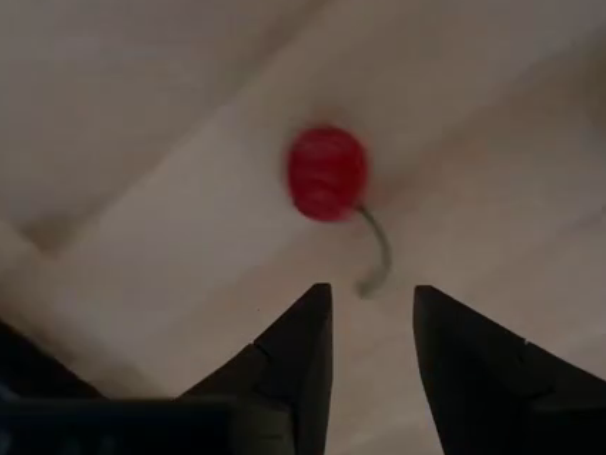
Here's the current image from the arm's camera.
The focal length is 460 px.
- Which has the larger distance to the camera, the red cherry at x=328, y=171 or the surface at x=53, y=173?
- the surface at x=53, y=173
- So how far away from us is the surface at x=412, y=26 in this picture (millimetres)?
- ~115 millimetres
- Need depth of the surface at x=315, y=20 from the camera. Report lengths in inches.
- ~4.6 inches
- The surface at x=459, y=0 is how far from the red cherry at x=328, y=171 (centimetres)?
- ~5.3 centimetres
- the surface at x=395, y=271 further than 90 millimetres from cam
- yes
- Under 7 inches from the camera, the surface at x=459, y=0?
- yes
